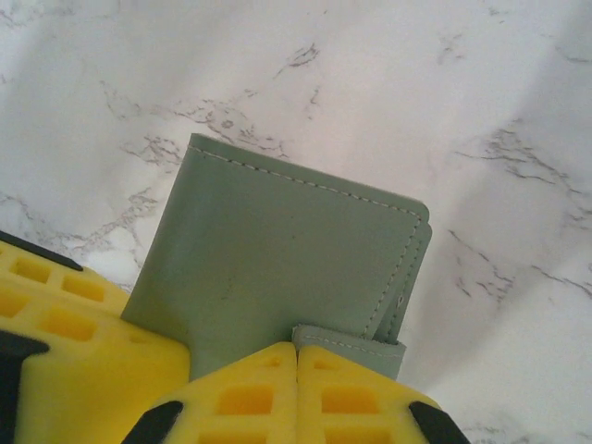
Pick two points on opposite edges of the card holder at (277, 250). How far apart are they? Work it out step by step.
True span ≈ 6.6 cm
Opposite edges: (152, 243), (403, 319)
Span in pixels = sqrt((403 - 152)^2 + (319 - 243)^2) = 262 px
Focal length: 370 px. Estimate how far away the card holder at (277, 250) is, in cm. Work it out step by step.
Depth = focal length * true span / span in pixels = 370 * 6.6 / 262 = 9.3 cm
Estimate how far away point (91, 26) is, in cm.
20.3
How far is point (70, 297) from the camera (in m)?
0.085
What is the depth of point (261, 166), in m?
0.082
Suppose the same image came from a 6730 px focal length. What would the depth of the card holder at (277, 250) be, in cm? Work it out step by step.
Depth = focal length * true span / span in pixels = 6730 * 6.6 / 262 = 169.5 cm
